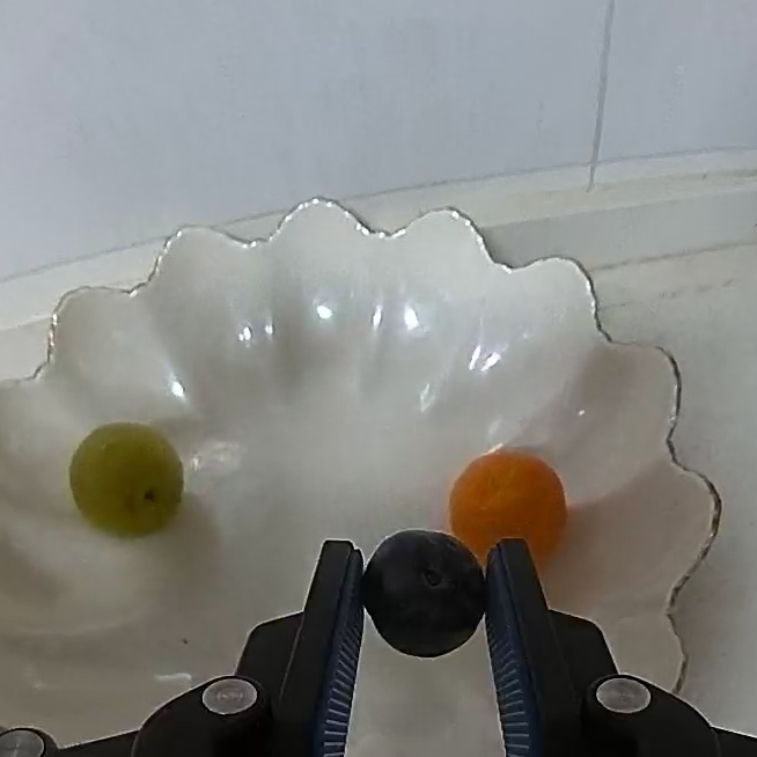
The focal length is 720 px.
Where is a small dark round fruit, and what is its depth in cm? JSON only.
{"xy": [423, 583], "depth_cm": 11.5}
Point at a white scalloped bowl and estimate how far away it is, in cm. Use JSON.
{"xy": [326, 369], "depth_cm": 33.5}
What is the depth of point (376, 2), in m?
0.273
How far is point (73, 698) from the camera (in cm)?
21.2
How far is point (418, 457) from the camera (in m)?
0.310
